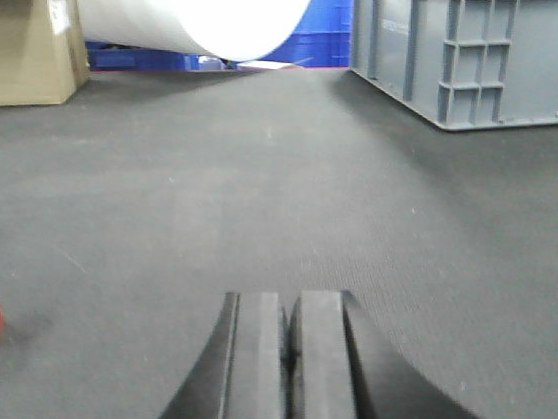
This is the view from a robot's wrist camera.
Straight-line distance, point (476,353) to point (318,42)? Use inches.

Roughly 52.0 in in a straight line.

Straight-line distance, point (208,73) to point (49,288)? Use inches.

Roughly 37.1 in in a straight line.

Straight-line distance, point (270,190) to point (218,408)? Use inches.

Roughly 20.5 in in a straight line.

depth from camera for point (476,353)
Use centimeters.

Somewhere near 33.9 cm.

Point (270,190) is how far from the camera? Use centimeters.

Somewhere near 59.2 cm.

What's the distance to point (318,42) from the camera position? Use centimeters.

About 151.0 cm from the camera.

